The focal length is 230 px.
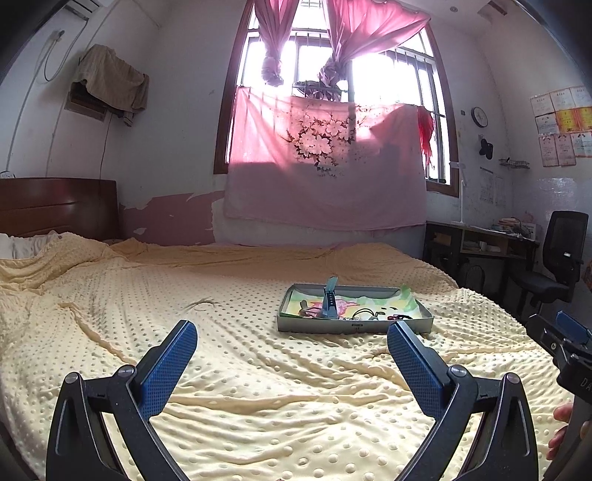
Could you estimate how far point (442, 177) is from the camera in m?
1.400

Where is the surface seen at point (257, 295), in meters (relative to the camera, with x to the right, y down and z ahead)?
(-0.099, 0.106, 0.636)

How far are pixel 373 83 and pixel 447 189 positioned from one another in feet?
3.226

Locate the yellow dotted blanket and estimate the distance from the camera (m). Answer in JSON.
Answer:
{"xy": [222, 389], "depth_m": 0.256}

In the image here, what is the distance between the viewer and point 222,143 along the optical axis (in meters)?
1.332

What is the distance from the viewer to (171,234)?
1466mm

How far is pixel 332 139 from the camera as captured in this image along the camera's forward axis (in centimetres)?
132.4

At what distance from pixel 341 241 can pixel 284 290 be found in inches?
33.05

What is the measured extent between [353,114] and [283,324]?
145.2cm

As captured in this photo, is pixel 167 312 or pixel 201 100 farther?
pixel 201 100

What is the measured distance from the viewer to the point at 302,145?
52.73 inches

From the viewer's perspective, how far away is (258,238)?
1.454m

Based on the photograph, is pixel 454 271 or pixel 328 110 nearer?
pixel 454 271

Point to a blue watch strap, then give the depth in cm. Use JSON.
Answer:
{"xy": [329, 302], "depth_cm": 50.6}

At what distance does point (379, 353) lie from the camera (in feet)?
1.202

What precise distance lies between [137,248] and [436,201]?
2.052 m

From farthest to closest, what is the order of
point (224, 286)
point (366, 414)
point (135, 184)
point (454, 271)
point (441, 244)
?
point (135, 184), point (441, 244), point (454, 271), point (224, 286), point (366, 414)

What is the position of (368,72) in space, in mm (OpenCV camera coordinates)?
(587, -1433, 1245)

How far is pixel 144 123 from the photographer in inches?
50.12
